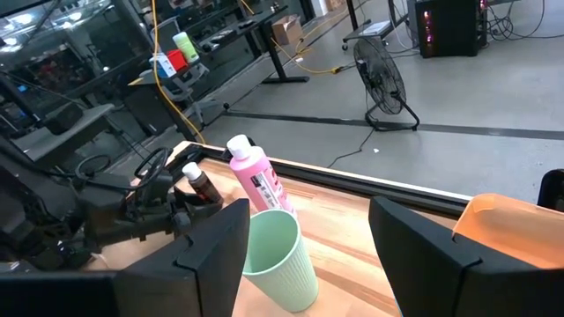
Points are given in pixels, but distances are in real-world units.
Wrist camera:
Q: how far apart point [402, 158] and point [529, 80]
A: 102.8 cm
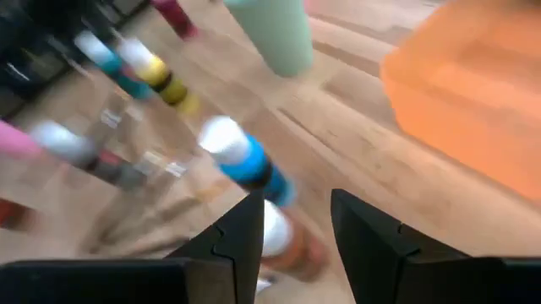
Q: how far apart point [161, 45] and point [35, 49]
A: 25.8 cm
